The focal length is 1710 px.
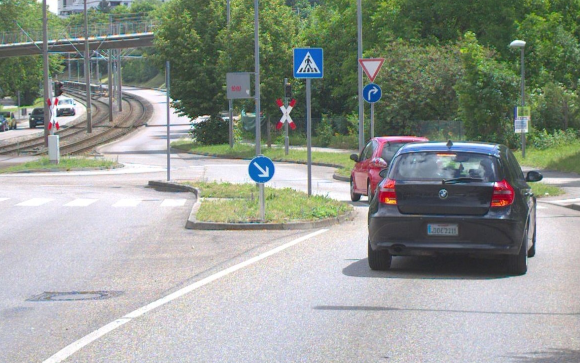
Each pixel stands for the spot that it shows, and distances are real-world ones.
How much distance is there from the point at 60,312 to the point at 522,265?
551cm

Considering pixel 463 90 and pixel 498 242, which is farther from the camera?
pixel 463 90

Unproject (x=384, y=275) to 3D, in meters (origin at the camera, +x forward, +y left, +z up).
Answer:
(18.24, -1.01, -0.99)

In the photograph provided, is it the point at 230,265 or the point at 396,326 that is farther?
the point at 230,265

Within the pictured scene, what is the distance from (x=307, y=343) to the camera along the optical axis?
12.6 metres

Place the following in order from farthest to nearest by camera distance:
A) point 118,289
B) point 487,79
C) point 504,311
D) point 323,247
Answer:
point 487,79 → point 323,247 → point 118,289 → point 504,311

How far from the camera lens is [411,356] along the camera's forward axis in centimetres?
1201

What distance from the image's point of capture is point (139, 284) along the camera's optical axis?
16949 millimetres

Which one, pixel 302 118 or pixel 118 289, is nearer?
pixel 118 289

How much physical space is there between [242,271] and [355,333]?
208 inches

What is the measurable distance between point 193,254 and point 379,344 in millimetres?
8652

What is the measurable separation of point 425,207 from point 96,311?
176 inches

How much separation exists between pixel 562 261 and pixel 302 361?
9.51m

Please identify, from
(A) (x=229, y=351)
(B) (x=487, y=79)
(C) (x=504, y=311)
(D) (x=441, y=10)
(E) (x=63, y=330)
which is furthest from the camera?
(D) (x=441, y=10)

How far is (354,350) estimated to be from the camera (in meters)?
12.2

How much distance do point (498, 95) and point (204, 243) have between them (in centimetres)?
3981

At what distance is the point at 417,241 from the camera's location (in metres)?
17.8

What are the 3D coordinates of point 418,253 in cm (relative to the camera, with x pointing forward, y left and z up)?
(1775, -133, -74)

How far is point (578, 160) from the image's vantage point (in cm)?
5196

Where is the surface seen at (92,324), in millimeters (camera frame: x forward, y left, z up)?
(13694, 1583, -1136)

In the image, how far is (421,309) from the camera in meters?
15.0

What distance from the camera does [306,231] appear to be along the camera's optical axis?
1017 inches

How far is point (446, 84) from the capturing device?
69374 mm
